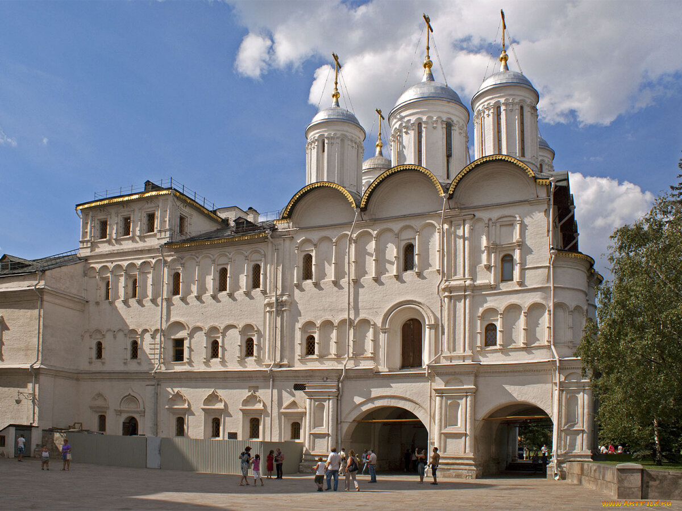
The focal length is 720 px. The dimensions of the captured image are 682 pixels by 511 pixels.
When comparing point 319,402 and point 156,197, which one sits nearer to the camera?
point 319,402

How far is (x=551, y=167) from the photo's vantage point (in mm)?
38000

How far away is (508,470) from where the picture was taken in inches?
1308

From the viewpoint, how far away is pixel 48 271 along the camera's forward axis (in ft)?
110

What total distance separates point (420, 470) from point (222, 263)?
13977 mm

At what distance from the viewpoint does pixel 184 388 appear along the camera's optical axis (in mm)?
32281

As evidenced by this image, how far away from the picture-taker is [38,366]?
32.2 metres

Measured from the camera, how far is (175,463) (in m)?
28.2

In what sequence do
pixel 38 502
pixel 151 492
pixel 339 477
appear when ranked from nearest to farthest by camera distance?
pixel 38 502, pixel 151 492, pixel 339 477

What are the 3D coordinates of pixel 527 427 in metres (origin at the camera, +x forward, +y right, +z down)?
(39.28, 10.09, 9.32)

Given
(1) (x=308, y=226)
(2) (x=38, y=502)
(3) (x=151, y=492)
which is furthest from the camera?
(1) (x=308, y=226)

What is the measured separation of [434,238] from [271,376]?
8880 millimetres

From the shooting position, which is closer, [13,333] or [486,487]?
[486,487]

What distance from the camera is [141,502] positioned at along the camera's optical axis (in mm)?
16797

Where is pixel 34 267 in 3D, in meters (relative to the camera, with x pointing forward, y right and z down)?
(35.44, -14.96, 0.60)

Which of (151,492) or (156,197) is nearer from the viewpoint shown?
(151,492)

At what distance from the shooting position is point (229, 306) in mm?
32219

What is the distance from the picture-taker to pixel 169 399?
107ft

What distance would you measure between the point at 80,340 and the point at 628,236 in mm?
25418

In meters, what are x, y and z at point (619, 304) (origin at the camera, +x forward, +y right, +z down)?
(20.56, 7.91, 1.39)

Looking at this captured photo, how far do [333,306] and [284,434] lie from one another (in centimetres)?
561

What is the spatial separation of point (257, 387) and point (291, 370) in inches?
73.2

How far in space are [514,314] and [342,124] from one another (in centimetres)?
1259
